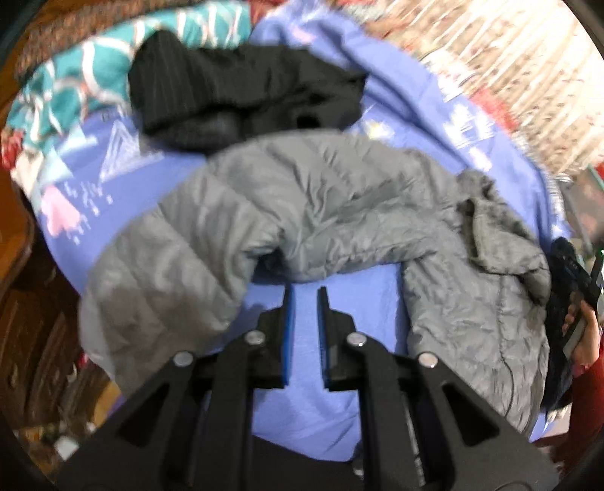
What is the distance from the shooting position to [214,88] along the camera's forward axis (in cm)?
21.0

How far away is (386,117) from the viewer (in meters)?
0.444

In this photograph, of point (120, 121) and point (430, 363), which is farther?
point (120, 121)

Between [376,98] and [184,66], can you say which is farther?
[376,98]

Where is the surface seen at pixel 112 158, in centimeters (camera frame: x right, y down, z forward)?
(-24.0, -10.4, 20.3)

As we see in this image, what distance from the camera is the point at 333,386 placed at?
6.6cm

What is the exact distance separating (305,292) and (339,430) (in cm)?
13.8

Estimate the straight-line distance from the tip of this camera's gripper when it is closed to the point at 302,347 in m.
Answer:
0.070

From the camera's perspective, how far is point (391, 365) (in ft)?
0.206

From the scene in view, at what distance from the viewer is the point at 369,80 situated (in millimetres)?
442

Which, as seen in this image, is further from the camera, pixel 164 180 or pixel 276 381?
pixel 164 180

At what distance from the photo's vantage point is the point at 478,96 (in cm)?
46.7

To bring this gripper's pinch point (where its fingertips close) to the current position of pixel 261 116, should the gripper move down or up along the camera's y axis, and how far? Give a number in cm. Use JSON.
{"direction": "up", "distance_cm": 19.6}

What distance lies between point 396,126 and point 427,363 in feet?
1.665

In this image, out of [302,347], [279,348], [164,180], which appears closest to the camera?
[279,348]

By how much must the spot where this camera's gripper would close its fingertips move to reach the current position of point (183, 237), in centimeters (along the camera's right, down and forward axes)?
(-8.3, -3.7, 1.4)

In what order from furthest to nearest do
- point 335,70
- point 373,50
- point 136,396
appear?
point 373,50 > point 335,70 > point 136,396

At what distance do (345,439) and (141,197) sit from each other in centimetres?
31.6

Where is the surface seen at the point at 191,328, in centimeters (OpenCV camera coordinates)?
(-7.5, 5.7, 13.4)

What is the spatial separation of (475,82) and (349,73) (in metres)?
0.528

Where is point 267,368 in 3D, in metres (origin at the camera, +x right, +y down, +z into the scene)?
(-0.012, 0.042, 0.067)

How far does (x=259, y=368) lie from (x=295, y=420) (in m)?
0.142

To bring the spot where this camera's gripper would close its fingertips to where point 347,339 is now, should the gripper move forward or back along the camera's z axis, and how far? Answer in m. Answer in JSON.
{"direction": "back", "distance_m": 0.054}

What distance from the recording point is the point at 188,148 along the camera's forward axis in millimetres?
241

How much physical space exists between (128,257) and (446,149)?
631mm

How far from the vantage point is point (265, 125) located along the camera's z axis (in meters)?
0.269

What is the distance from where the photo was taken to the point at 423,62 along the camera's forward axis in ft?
1.449
